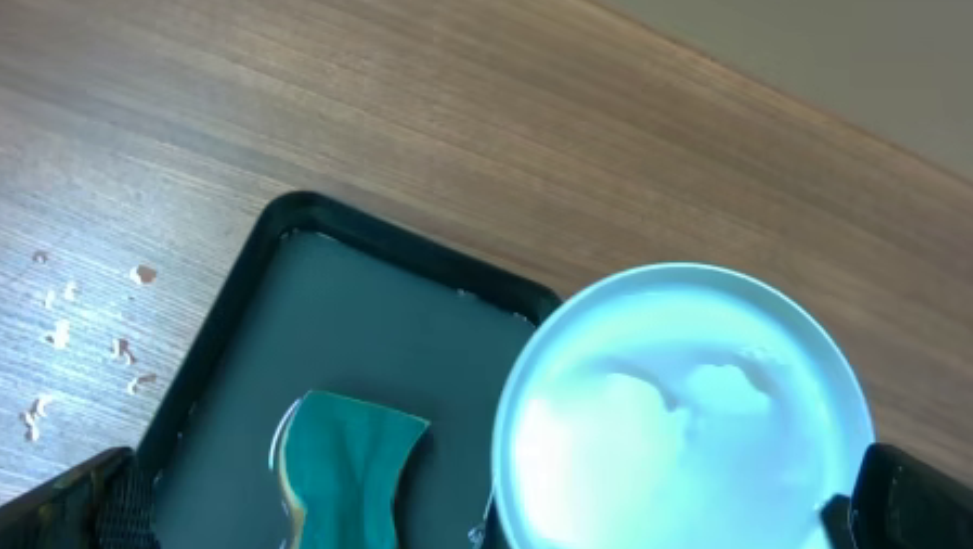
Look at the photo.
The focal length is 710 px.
Along the image's horizontal axis, which side of the jaws does the green sponge @ <345, 439> fall on? Left
In terms of horizontal position, does the black tray @ <360, 313> sit left of the gripper? Yes
